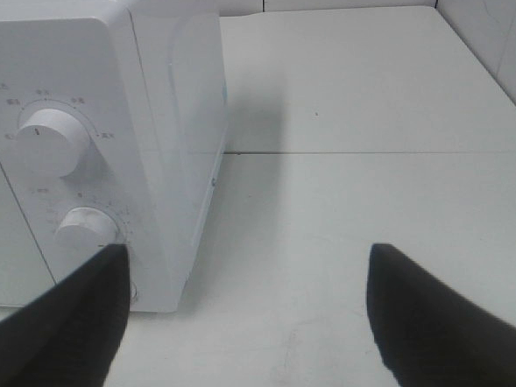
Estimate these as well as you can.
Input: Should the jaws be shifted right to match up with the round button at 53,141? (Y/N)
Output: N
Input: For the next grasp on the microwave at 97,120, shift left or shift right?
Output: Left
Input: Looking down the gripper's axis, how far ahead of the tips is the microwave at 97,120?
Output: 14.6 centimeters
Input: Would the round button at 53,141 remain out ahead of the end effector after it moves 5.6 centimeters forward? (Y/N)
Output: Y
